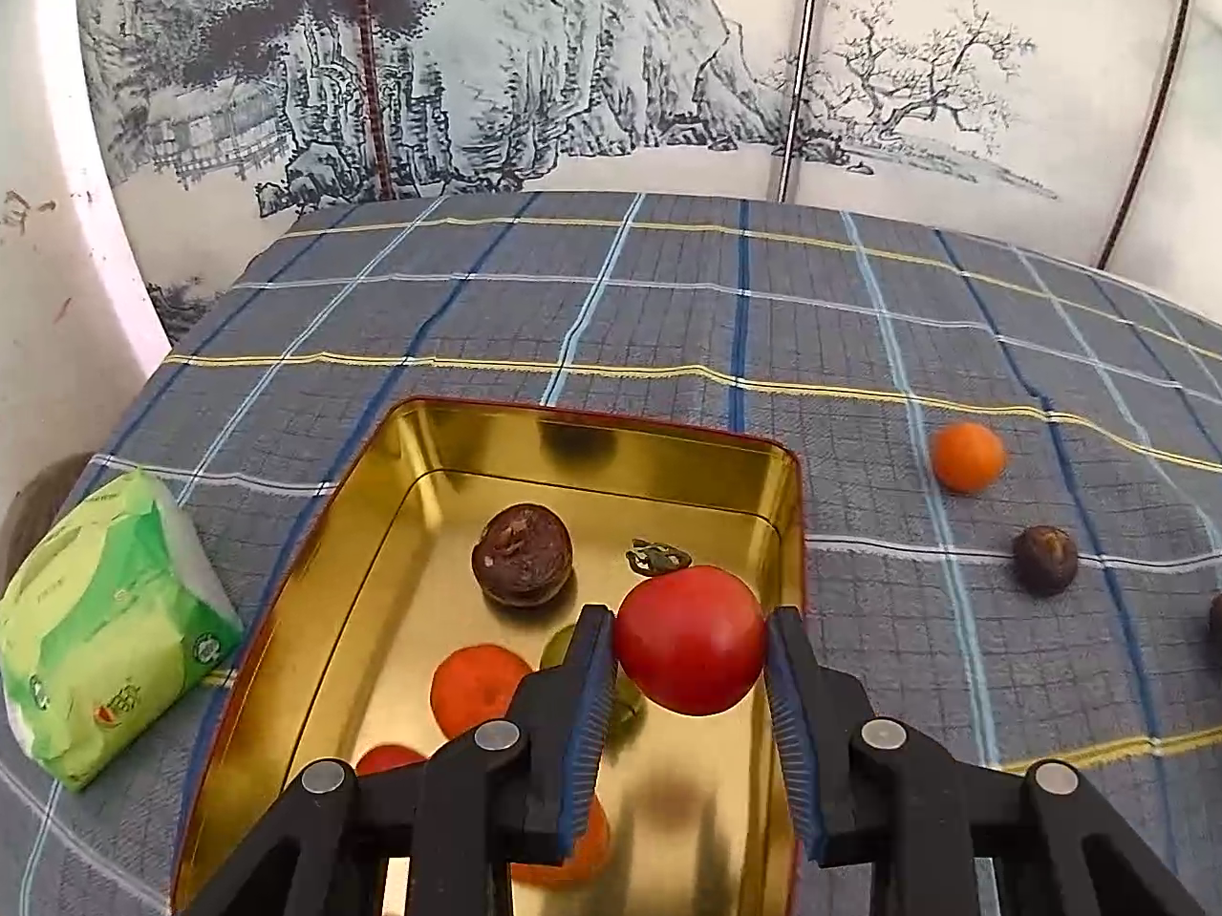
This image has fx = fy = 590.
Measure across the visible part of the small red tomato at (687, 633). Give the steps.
True span: about 3.0 cm
Opposite edges: (670, 573), (712, 714)
Span in the image = sqrt((712 - 670)^2 + (714 - 573)^2) = 147 px
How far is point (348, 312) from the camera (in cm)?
37.1
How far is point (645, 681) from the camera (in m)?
0.111
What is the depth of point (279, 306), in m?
0.378
